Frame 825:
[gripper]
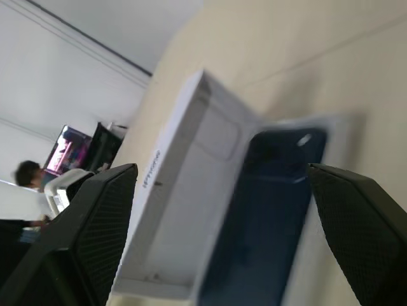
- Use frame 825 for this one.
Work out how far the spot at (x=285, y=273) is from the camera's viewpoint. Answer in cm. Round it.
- 15 cm.
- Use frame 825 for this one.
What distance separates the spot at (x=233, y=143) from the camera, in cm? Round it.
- 24 cm.
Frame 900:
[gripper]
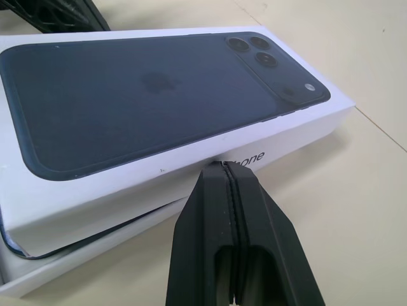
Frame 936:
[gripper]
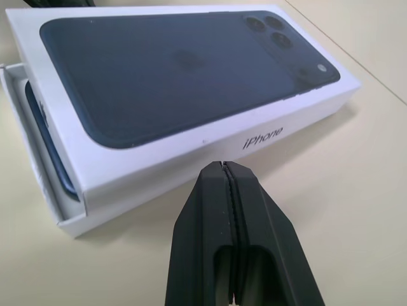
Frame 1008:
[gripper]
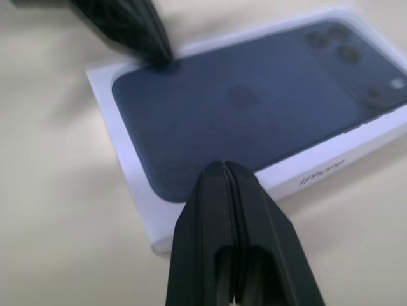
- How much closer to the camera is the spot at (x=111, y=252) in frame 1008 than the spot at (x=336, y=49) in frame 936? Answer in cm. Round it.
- 11 cm.
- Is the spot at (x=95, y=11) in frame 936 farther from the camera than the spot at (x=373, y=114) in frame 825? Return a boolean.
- False
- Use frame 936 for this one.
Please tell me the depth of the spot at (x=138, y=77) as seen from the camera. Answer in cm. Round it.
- 10 cm.
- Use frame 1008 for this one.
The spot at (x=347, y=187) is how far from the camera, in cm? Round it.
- 13 cm.
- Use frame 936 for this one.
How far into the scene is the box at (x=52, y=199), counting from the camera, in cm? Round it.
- 10 cm.
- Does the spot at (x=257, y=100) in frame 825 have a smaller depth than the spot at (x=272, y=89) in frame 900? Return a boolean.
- False
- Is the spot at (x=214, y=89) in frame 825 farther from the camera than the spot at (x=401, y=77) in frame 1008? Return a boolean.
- True
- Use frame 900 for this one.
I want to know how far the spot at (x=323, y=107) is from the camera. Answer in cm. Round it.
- 13 cm.
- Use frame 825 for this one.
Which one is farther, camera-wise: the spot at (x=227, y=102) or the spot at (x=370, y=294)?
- The spot at (x=227, y=102).
